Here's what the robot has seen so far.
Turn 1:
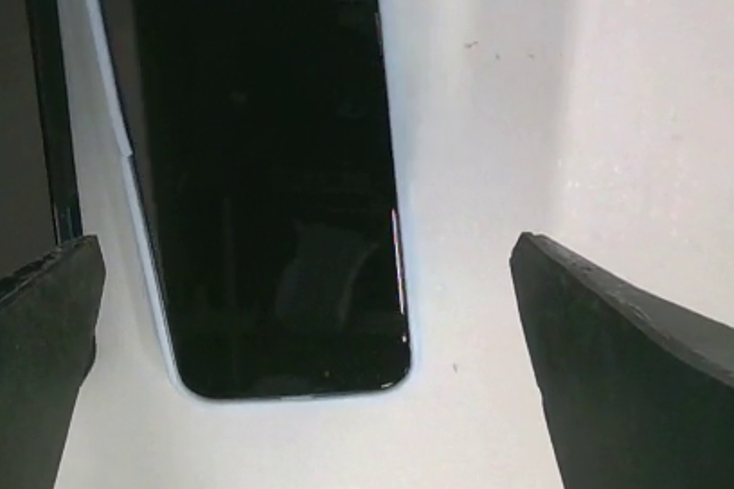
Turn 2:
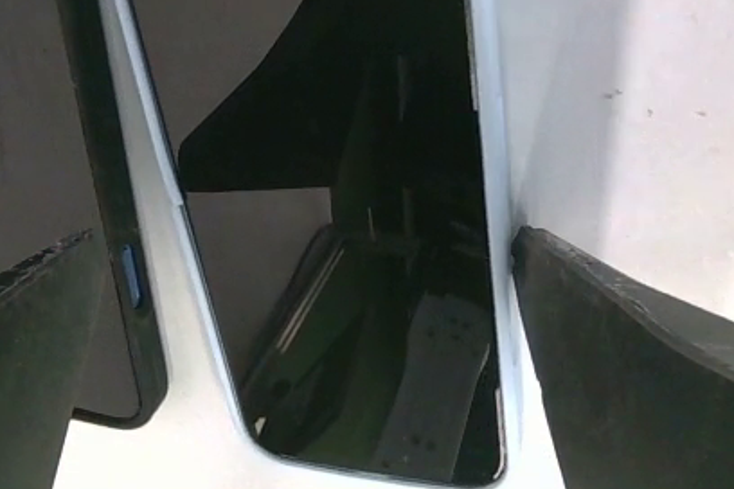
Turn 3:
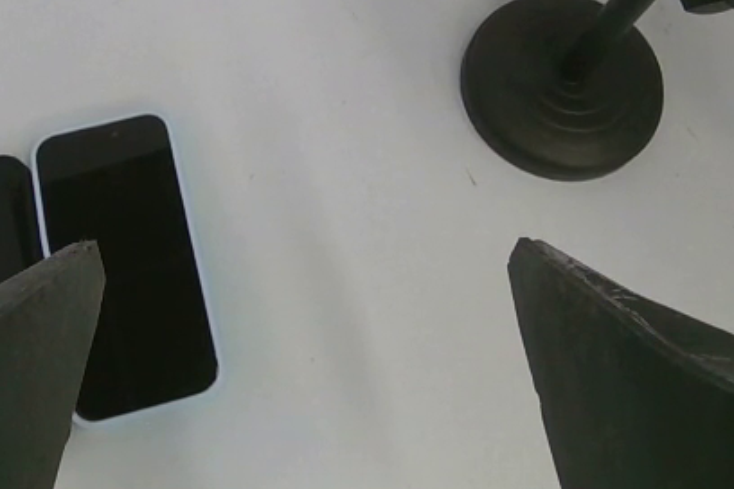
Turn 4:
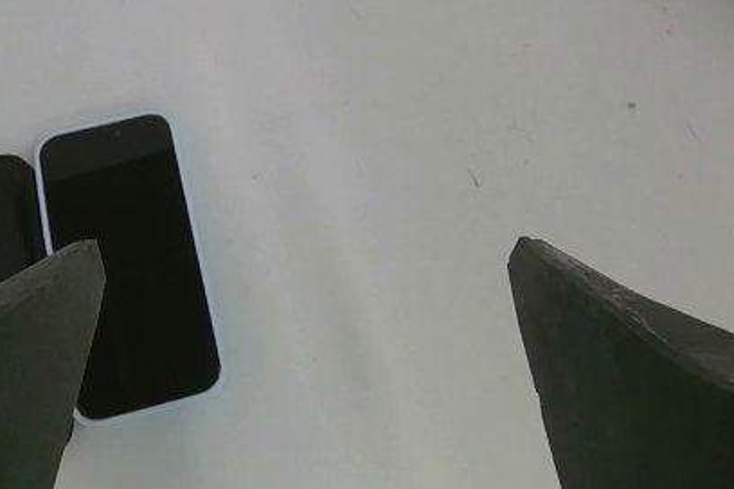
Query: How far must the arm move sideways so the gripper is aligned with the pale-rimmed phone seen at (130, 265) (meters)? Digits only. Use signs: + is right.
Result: -0.090
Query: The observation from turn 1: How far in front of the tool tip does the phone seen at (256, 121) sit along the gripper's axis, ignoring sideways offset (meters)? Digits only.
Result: 0.046
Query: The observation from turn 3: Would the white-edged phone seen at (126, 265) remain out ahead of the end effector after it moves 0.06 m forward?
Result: yes
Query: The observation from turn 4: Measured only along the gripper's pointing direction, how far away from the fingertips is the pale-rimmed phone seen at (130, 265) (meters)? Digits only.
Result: 0.101
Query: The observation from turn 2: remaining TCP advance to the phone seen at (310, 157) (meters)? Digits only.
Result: 0.016
